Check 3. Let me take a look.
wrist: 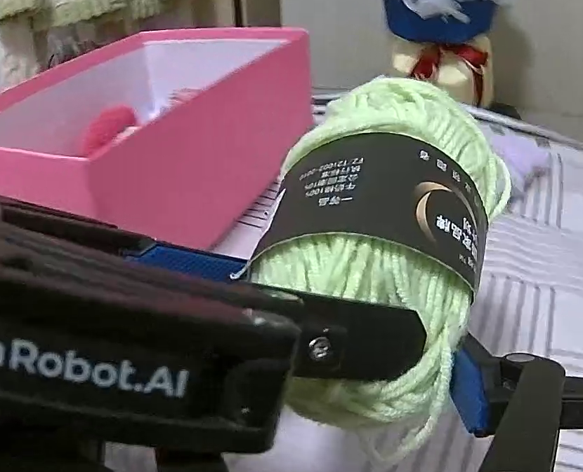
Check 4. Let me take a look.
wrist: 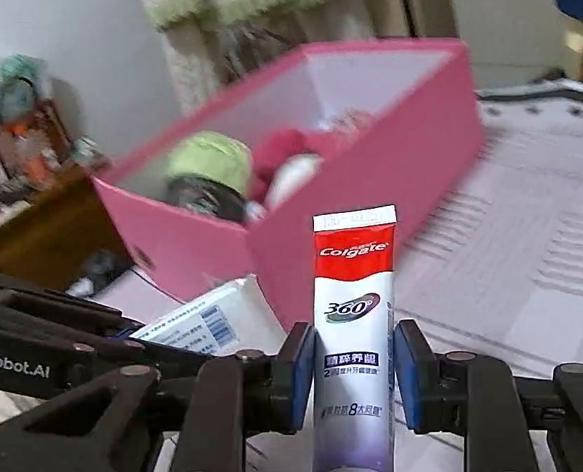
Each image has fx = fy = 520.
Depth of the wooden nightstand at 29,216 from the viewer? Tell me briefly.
Depth: 1202 millimetres.
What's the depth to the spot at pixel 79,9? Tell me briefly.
About 1456 millimetres.
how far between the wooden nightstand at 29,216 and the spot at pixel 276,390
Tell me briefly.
Straight line: 1288 millimetres.
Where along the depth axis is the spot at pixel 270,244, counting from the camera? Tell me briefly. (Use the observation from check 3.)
Roughly 138 millimetres from the viewpoint.
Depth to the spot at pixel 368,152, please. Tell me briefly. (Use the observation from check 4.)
342 millimetres from the camera.
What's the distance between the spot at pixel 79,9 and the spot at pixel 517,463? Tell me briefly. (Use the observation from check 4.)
1735 millimetres
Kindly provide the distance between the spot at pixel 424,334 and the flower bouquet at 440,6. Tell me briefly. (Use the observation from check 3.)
Straight line: 752 millimetres.
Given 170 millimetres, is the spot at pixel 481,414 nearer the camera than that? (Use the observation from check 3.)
yes
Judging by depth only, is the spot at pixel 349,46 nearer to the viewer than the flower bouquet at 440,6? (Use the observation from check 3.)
no
